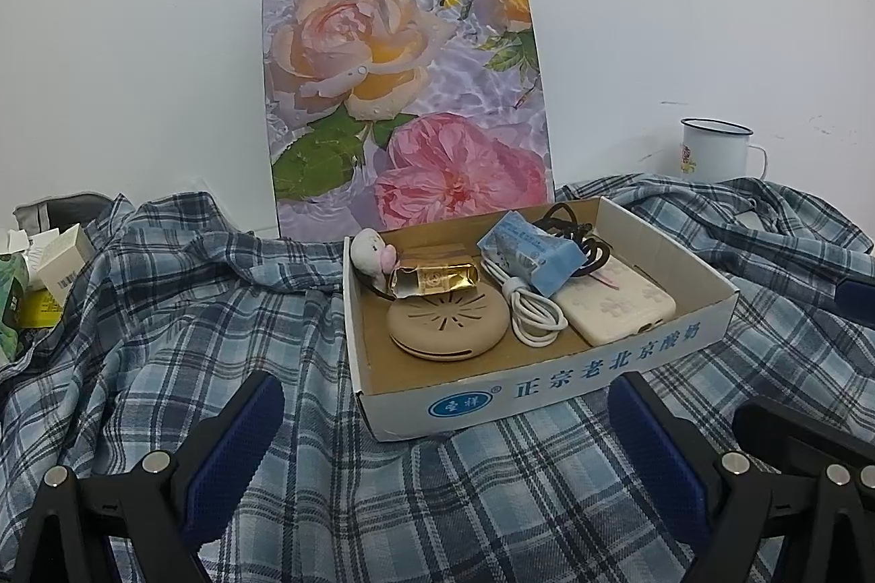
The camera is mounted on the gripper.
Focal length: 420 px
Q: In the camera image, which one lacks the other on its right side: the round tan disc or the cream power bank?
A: the cream power bank
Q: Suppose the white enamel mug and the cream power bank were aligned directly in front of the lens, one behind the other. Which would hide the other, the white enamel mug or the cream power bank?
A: the cream power bank
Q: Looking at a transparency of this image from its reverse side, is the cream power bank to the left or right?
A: left
